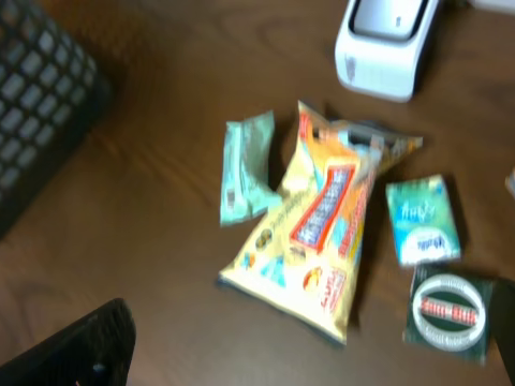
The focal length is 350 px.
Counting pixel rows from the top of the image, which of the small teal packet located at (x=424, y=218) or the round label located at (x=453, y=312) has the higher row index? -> The round label
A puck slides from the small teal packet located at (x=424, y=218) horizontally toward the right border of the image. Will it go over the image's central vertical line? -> No
